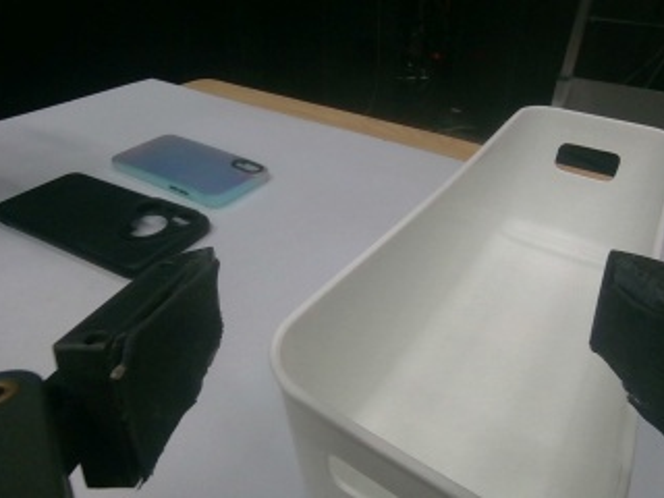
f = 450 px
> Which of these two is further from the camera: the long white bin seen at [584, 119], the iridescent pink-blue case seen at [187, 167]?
The iridescent pink-blue case, it's more distant.
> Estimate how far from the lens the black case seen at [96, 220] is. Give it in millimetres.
Estimated at 352 millimetres.
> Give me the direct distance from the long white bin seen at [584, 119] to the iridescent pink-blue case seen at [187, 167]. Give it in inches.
Estimated: 13.0 inches.
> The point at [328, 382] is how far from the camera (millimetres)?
Roughly 178 millimetres from the viewpoint.
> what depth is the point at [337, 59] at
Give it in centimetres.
About 153.2 centimetres.
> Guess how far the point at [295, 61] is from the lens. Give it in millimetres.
That's 1576 millimetres.
